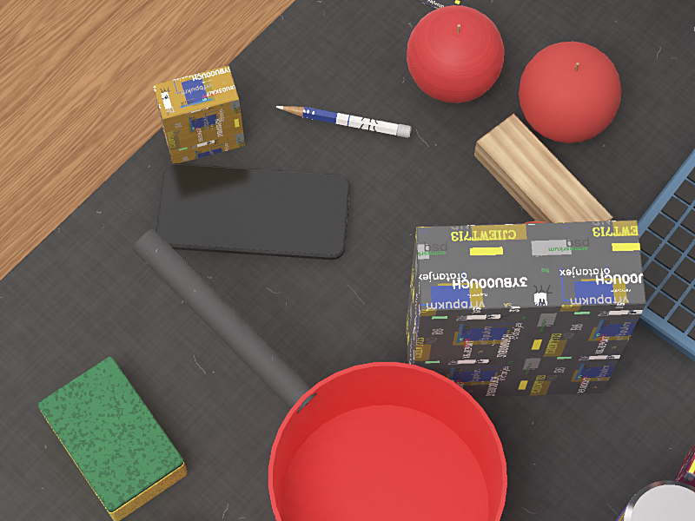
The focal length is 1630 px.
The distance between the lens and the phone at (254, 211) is 4.4 feet.
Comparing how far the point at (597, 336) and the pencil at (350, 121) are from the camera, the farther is the pencil at (350, 121).
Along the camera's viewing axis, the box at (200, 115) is 4.2 feet out.
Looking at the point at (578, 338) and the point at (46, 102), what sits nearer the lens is the point at (578, 338).
